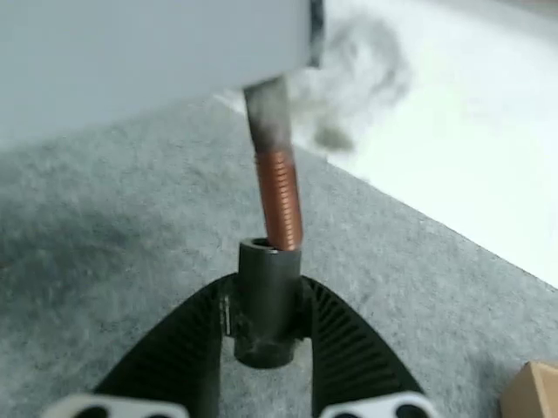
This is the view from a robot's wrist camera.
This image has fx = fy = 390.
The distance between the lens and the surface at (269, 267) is 11.1 cm.
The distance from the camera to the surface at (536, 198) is 39.9 cm.
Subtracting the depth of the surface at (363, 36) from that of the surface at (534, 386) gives -20.2 cm.
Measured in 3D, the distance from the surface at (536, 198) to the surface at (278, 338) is 38.5 cm.
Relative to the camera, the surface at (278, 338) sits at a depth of 11.4 cm.
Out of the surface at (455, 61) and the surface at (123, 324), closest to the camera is the surface at (123, 324).
